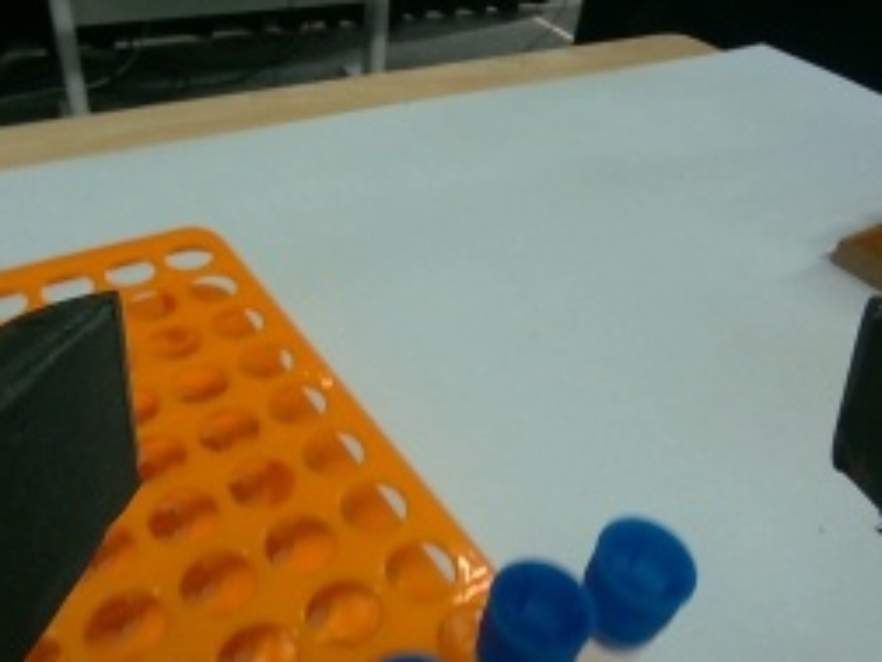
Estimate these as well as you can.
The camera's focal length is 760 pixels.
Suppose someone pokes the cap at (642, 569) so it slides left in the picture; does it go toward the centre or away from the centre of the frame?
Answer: Toward the centre
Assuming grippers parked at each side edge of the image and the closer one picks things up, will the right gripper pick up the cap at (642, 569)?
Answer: Yes
